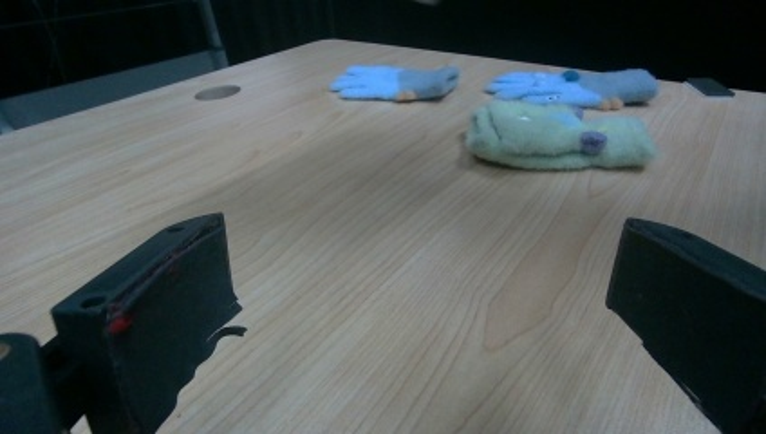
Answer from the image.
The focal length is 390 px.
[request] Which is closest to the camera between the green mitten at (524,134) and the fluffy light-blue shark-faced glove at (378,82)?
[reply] the green mitten
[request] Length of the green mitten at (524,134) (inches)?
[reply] approx. 4.5 inches
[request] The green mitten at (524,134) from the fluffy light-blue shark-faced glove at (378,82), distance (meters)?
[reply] approx. 0.195 meters
